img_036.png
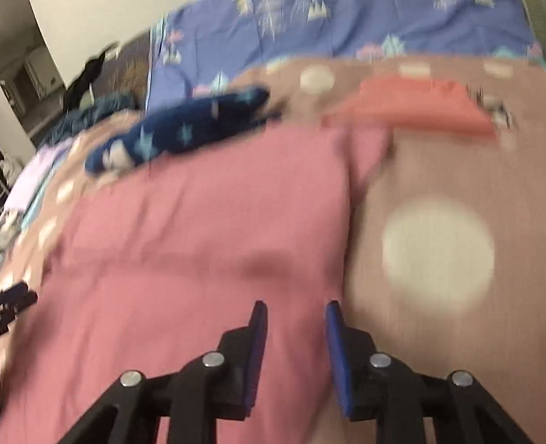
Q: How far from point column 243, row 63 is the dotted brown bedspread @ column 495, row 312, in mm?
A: 991 mm or so.
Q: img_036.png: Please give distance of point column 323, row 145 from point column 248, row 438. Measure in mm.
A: Looks like 234 mm.
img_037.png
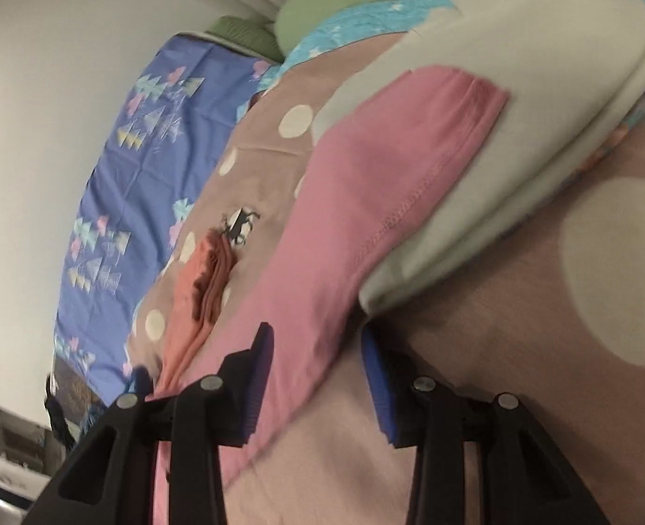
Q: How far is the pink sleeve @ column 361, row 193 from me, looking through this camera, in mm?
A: 117 mm or so.
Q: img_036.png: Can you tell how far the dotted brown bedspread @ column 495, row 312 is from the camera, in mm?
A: 97 mm from the camera.
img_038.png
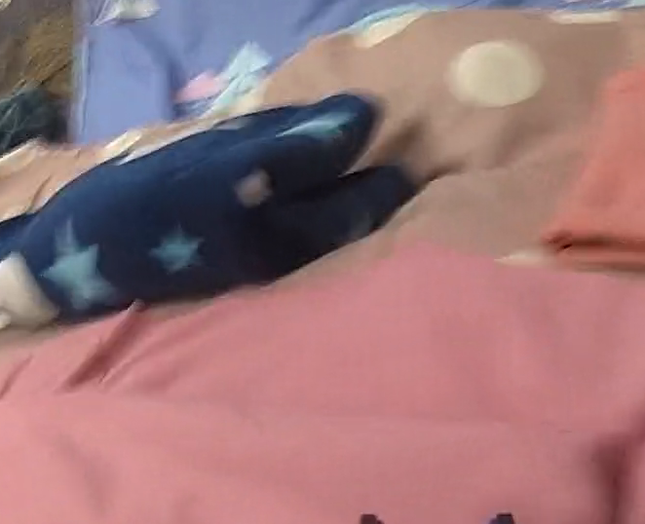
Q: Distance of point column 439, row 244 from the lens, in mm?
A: The camera is 273 mm from point column 439, row 244.
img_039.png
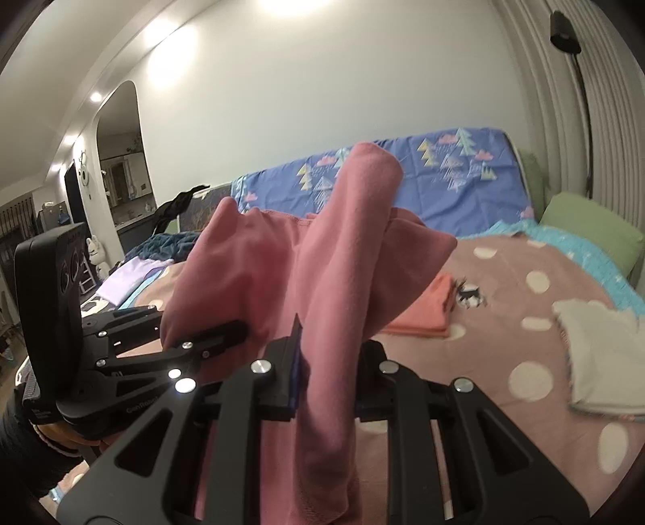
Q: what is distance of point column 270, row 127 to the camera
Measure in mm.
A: Roughly 1264 mm.
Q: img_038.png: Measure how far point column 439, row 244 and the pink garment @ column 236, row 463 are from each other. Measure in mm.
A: It's about 134 mm.
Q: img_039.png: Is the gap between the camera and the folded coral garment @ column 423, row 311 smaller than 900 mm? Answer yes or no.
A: yes
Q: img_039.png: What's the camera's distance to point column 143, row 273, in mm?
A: It's roughly 894 mm from the lens.
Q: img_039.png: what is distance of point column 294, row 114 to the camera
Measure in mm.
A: It's 1206 mm away.
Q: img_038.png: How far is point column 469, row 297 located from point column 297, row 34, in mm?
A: Looks like 747 mm.
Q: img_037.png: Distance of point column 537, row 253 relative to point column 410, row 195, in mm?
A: Around 52 mm, point to point.
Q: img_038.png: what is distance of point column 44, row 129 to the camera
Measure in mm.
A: Depth: 1053 mm.
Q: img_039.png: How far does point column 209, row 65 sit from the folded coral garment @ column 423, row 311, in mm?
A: roughly 1898 mm
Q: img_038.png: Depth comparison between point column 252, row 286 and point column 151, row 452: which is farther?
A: Point column 252, row 286, it's more distant.
